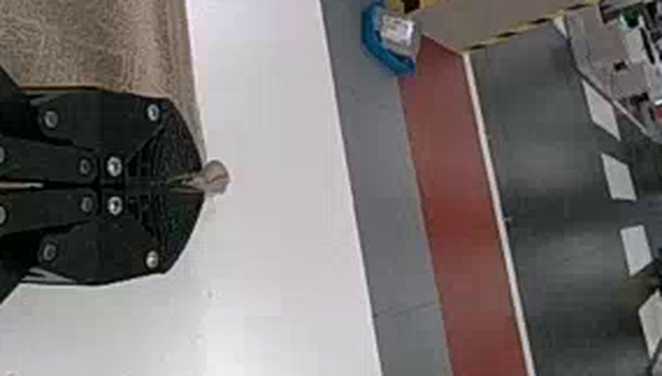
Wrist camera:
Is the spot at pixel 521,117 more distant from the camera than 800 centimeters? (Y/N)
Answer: N
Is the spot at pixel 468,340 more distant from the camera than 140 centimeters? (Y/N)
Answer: Y
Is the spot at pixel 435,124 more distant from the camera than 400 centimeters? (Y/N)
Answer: N
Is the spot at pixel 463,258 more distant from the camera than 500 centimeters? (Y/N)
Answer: N
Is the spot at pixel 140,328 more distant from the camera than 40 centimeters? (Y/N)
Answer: N
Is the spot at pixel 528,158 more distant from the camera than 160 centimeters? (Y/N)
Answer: Y
